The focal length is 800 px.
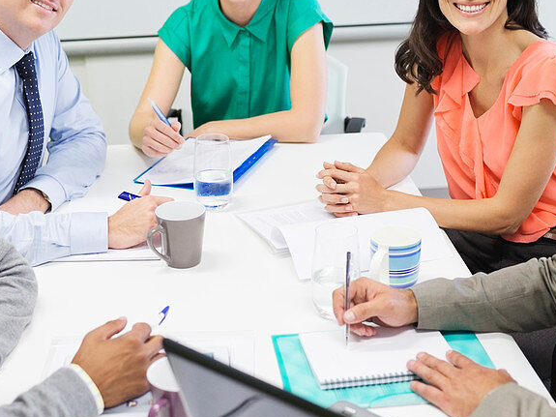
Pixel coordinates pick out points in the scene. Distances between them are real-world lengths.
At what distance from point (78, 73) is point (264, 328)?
2693 millimetres

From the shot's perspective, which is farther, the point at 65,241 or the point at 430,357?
the point at 65,241

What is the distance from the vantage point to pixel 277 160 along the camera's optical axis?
7.47 ft

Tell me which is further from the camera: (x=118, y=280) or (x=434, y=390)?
(x=118, y=280)

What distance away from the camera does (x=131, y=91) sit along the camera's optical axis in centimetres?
377

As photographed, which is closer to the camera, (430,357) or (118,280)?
(430,357)

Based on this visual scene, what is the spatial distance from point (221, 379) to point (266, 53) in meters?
1.99

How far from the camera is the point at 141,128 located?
2390 mm

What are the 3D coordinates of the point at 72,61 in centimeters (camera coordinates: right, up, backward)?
(-97, 69, -373)

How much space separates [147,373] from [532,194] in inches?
43.6

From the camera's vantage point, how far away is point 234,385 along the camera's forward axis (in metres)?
0.84

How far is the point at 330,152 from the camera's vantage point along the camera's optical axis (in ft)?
7.75

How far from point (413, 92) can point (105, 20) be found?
6.26 ft

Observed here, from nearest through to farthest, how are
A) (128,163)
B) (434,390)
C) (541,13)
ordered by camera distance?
1. (434,390)
2. (128,163)
3. (541,13)

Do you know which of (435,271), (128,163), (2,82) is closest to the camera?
(435,271)

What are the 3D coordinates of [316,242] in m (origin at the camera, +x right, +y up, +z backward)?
(0.07, -0.06, -1.44)

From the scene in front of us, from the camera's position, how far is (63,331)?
53.7 inches

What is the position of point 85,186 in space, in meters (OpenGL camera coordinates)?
(-0.51, 0.06, -2.09)

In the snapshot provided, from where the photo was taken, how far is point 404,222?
5.64 feet

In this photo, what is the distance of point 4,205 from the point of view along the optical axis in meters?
1.92

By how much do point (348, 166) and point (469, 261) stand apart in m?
0.42

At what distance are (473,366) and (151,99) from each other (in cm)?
167

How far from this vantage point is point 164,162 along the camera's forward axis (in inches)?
88.7
